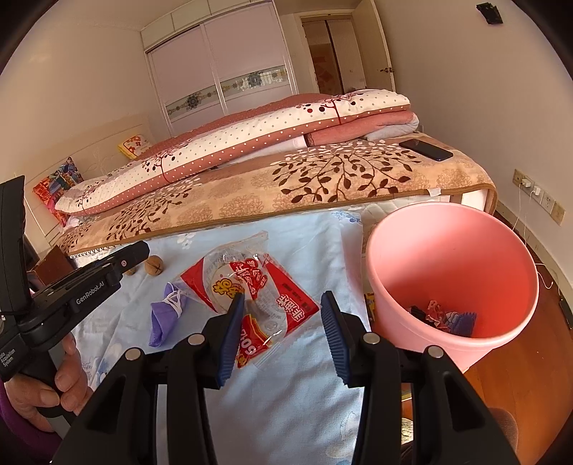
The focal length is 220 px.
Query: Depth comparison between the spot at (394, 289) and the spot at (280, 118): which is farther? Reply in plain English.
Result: Of the spot at (394, 289) and the spot at (280, 118), the camera is farther from the spot at (280, 118).
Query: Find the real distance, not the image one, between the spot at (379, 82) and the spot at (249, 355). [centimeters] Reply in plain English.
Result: From the spot at (379, 82) to the spot at (249, 355) it is 314.9cm.
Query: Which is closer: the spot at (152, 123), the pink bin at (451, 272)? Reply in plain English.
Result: Of the spot at (152, 123) and the pink bin at (451, 272), the one in front from the camera's view is the pink bin at (451, 272).
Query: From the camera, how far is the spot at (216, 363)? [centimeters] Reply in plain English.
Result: The spot at (216, 363) has a depth from the camera of 6.6cm.
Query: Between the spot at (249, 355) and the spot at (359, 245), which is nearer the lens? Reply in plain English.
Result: Between the spot at (359, 245) and the spot at (249, 355), the one that comes first in depth is the spot at (249, 355).
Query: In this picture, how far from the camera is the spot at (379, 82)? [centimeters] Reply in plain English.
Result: Along the camera's viewing axis, the spot at (379, 82) is 208.1cm out.
